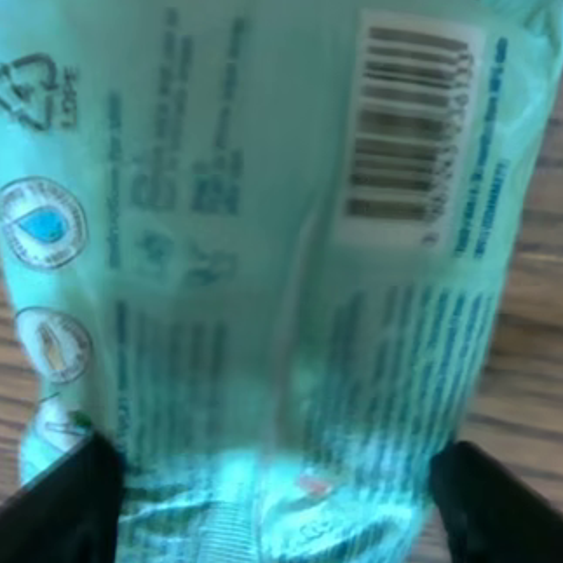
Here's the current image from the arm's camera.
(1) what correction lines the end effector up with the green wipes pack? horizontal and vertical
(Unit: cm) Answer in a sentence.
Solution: The offset is 0.4 cm left and 5.8 cm up.
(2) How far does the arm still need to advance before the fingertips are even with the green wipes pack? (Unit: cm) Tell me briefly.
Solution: Still 0.6 cm.
